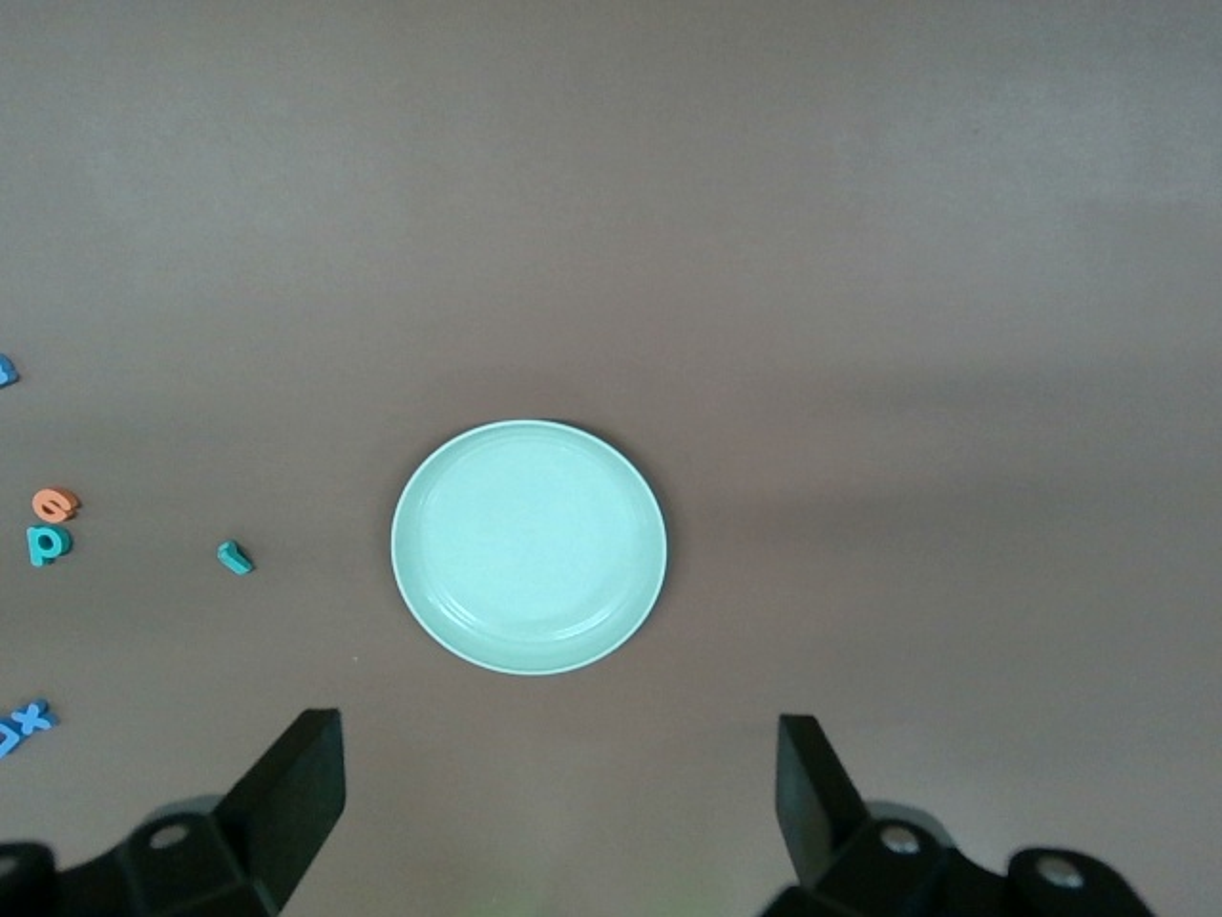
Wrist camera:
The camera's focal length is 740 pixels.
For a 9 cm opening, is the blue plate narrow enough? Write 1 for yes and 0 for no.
0
